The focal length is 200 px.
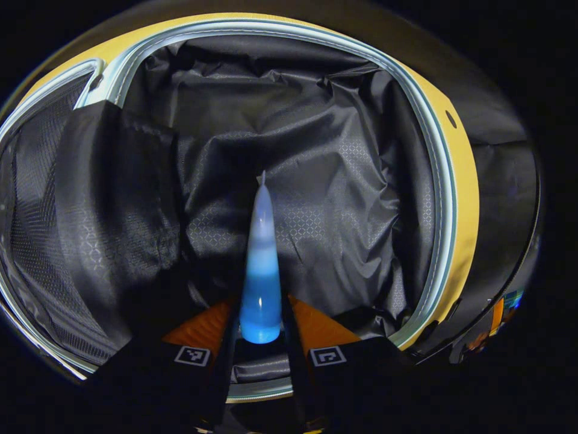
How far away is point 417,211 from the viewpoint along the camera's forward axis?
0.15 metres

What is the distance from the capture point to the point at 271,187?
144mm

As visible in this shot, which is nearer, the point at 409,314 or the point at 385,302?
the point at 409,314

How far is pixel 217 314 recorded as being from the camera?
0.320 feet

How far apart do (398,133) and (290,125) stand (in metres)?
0.10

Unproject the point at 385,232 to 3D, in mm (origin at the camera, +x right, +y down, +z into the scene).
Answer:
(99, 18, 179)

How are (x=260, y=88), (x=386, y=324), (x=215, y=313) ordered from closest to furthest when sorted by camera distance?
(x=215, y=313), (x=260, y=88), (x=386, y=324)

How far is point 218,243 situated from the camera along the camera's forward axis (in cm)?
12.8

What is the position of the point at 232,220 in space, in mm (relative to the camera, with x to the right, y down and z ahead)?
(-39, 3, 130)

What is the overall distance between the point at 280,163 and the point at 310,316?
0.12 m

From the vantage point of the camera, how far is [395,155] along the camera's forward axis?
156mm

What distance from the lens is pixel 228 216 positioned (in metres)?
0.13

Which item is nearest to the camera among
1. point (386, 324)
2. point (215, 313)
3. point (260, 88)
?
point (215, 313)

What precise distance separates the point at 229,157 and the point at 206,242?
0.07 metres

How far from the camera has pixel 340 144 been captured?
0.521ft

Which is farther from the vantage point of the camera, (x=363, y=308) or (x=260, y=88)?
(x=363, y=308)

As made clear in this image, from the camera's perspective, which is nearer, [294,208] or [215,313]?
[215,313]

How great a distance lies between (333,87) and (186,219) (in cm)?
19.6

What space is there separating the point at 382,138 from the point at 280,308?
0.19 meters

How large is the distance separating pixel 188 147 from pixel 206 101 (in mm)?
49

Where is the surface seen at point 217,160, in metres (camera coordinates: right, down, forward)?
(-0.052, -0.048, 0.128)

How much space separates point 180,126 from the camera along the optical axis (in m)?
0.11

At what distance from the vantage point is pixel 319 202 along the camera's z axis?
15.9cm
